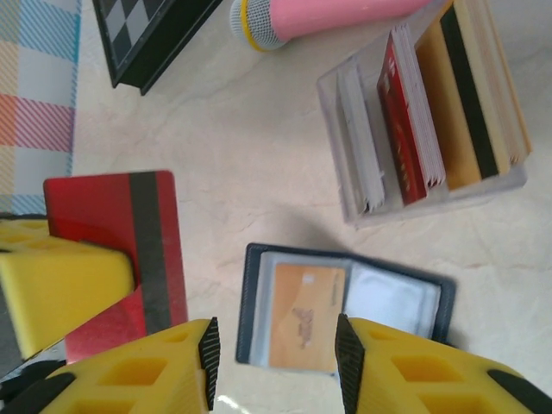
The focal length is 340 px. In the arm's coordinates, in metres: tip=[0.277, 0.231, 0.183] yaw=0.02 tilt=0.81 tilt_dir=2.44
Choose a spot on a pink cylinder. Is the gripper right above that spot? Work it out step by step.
Pink cylinder: pixel (318, 13)
Going straight down, the gripper lands at: (435, 265)
Error right in the image ≈ -0.066 m
Error up in the image ≈ 0.185 m
Image right, in the arm's axes = (cos(yaw), sin(yaw)) = (cos(0.02), sin(0.02)) = (1.000, 0.020)
Image up, in the arm's axes = (-sin(yaw), cos(yaw)) = (-0.020, 1.000)
Move = error right × image right + error up × image up = -0.066 × (1.000, 0.020) + 0.185 × (-0.020, 1.000) = (-0.070, 0.184) m
Target = tip + move = (0.277, 0.231) + (-0.070, 0.184) = (0.207, 0.415) m
Distance to move = √((-0.070)² + 0.184²) = 0.197 m
Lined up (within 0.02 m)? 0.197 ≥ 0.02, so no
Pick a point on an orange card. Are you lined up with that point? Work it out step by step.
Orange card: pixel (302, 324)
Going straight down, the gripper lands at: (435, 265)
Error right in the image ≈ -0.093 m
Error up in the image ≈ -0.051 m
Image right, in the arm's axes = (cos(yaw), sin(yaw)) = (cos(0.02), sin(0.02)) = (1.000, 0.020)
Image up, in the arm's axes = (-sin(yaw), cos(yaw)) = (-0.020, 1.000)
Move = error right × image right + error up × image up = -0.093 × (1.000, 0.020) + (-0.051) × (-0.020, 1.000) = (-0.092, -0.053) m
Target = tip + move = (0.277, 0.231) + (-0.092, -0.053) = (0.185, 0.178) m
Distance to move = √((-0.092)² + (-0.053)²) = 0.106 m
Lined up (within 0.02 m)? 0.106 ≥ 0.02, so no
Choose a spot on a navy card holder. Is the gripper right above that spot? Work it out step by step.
Navy card holder: pixel (345, 306)
Going straight down, the gripper lands at: (435, 265)
Error right in the image ≈ -0.065 m
Error up in the image ≈ -0.036 m
Image right, in the arm's axes = (cos(yaw), sin(yaw)) = (cos(0.02), sin(0.02)) = (1.000, 0.020)
Image up, in the arm's axes = (-sin(yaw), cos(yaw)) = (-0.020, 1.000)
Move = error right × image right + error up × image up = -0.065 × (1.000, 0.020) + (-0.036) × (-0.020, 1.000) = (-0.064, -0.037) m
Target = tip + move = (0.277, 0.231) + (-0.064, -0.037) = (0.213, 0.194) m
Distance to move = √((-0.064)² + (-0.037)²) = 0.074 m
Lined up (within 0.02 m)? 0.074 ≥ 0.02, so no
